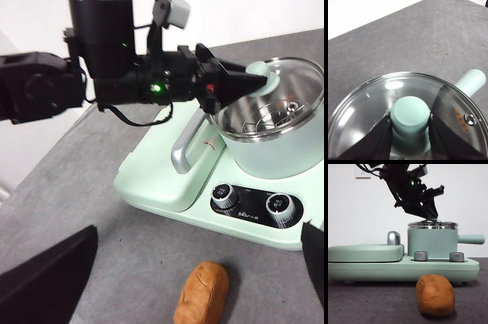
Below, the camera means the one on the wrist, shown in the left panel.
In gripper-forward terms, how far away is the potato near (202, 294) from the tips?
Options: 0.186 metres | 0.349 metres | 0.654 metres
0.186 metres
